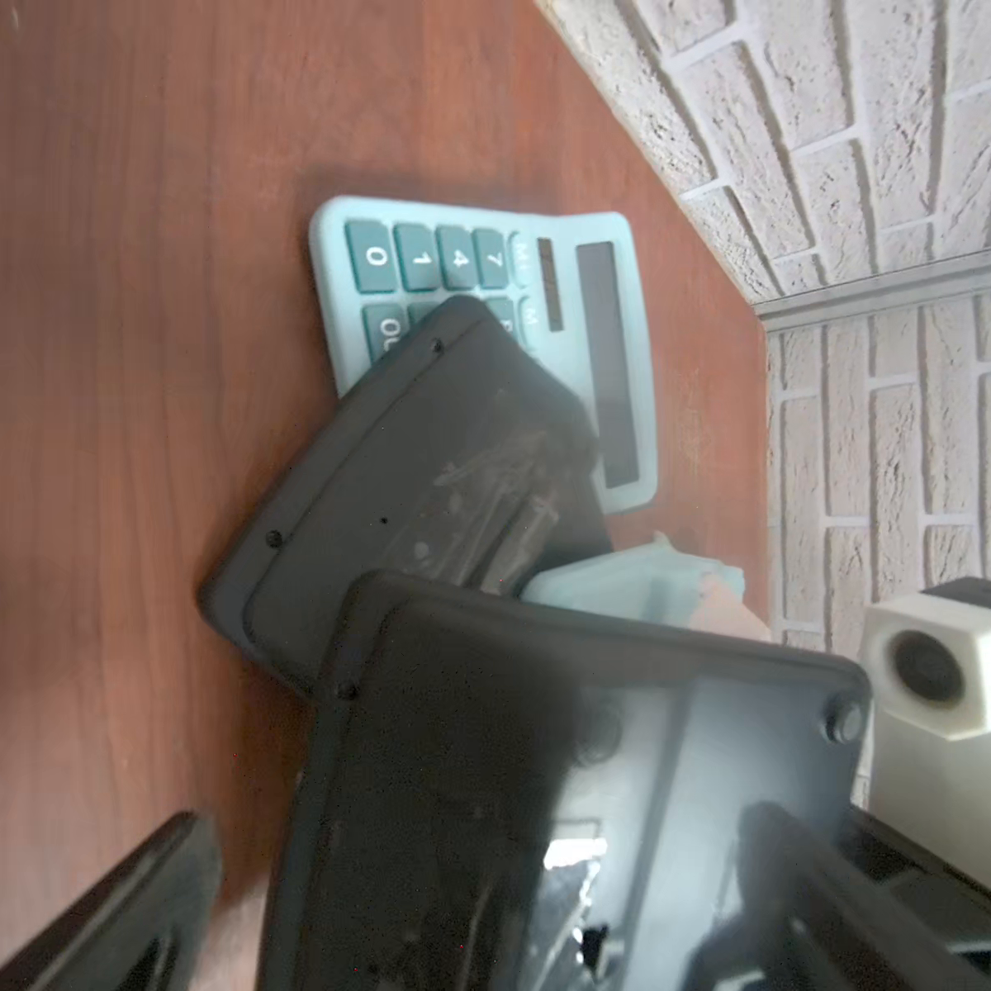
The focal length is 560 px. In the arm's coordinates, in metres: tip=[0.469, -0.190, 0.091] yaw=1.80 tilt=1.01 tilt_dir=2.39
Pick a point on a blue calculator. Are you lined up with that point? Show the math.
Blue calculator: pixel (396, 256)
Where the gripper would land, going straight down: (226, 722)
Gap right in the image ≈ 0.046 m
Gap up in the image ≈ 0.127 m
Image right, in the arm's axes = (cos(yaw), sin(yaw)) = (cos(1.80), sin(1.80)) = (-0.227, 0.974)
Image up, in the arm's axes = (-sin(yaw), cos(yaw)) = (-0.974, -0.227)
Move = gap right * image right + gap up * image up = 0.046 * (-0.227, 0.974) + 0.127 * (-0.974, -0.227) = (-0.134, 0.016) m
Target = tip + move = (0.469, -0.190) + (-0.134, 0.016) = (0.335, -0.174) m
Distance to move = sqrt((-0.134)^2 + 0.016^2) = 0.135 m
Lined up (within 0.02 m)? 0.135 >= 0.02, so no
